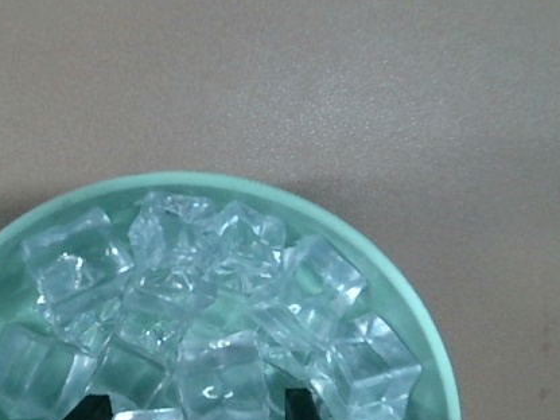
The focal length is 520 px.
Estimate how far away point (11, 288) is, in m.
0.15
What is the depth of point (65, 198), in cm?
14.6
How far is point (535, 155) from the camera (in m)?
0.17
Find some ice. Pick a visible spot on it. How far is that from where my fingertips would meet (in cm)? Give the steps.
Where the fingertips would meet: at (195, 415), depth ≈ 16.4 cm
Ice: at (35, 377), depth ≈ 15.4 cm
Forward = object depth − fingertip depth = 15.4 − 16.4 = -1.0 cm
Right of the fingertips ≈ -4.7 cm
Down from the fingertips ≈ -1.5 cm
Distance = √(forward² + right² + down²) = √((-1.0)² + (-4.7)² + (-1.5)²) = 5.0 cm
